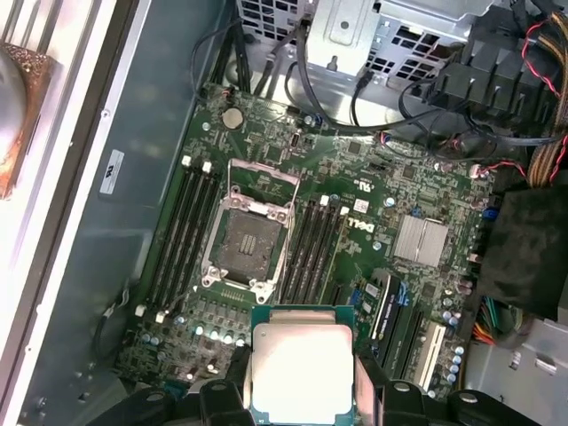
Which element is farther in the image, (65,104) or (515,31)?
(65,104)

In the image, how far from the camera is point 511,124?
291 millimetres

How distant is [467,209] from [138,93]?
12.19 inches

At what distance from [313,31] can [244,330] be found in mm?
270

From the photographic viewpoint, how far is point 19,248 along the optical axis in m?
0.36

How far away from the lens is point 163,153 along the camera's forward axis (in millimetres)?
313

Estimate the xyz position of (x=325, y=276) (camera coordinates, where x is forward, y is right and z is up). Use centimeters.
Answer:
(34.3, 4.1, -5.7)

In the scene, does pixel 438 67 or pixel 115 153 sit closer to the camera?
pixel 115 153

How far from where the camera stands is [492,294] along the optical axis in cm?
29.5

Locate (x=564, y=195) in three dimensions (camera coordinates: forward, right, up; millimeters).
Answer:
(251, 204, 16)

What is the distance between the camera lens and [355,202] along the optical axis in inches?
13.63

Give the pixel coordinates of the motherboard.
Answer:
(355, 257)

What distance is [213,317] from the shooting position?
0.34 meters

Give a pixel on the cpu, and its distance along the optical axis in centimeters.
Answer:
(302, 366), 14.9 centimeters

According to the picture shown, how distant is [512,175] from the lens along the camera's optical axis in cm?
32.2

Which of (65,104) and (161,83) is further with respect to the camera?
(65,104)

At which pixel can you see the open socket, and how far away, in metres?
(246, 242), 0.343 metres

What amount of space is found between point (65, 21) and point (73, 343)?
0.34 m

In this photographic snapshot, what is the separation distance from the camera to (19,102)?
1.175 ft

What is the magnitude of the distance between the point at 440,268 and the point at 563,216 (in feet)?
0.39
